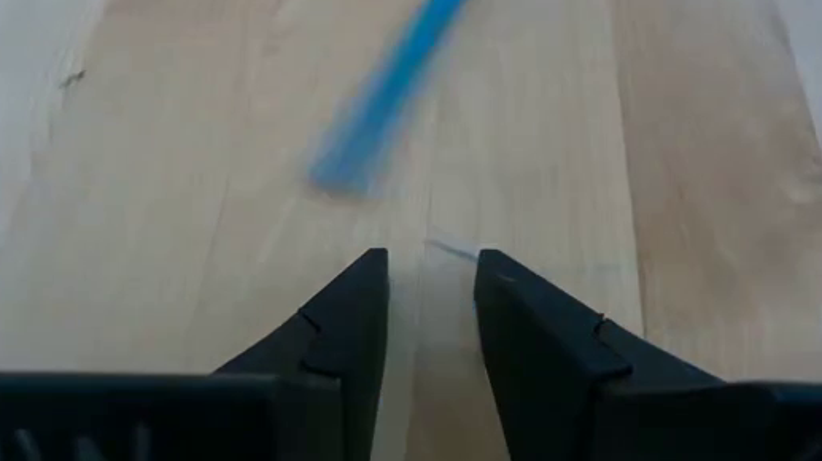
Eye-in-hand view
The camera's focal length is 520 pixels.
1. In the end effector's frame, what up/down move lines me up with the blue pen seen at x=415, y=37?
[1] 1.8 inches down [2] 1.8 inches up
[2]
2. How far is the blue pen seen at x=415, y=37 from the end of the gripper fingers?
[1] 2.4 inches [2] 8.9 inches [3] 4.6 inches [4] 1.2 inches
[1]
